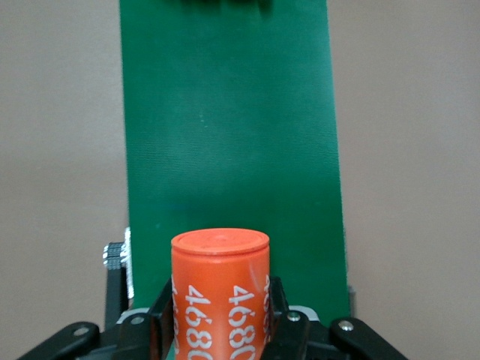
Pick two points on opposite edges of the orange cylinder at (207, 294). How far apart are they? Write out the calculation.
Physical size ~ 4.1 cm
Edges: (172, 294), (268, 294)
Size in the image = 268 - 172 = 96 px
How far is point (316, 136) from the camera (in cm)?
21.0
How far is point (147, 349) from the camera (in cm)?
9.0
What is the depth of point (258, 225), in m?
0.203
